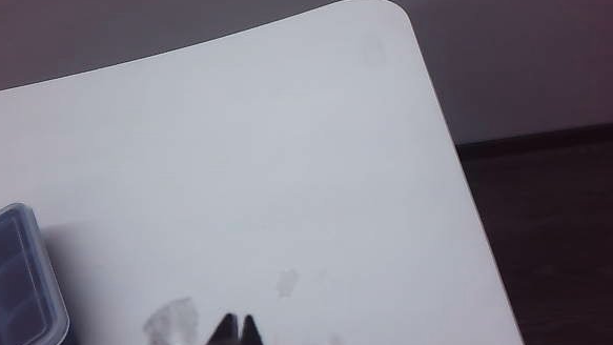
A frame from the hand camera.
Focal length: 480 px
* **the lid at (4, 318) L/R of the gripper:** left
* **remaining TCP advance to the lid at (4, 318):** 11 cm
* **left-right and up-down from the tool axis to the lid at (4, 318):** left by 15 cm and down by 14 cm
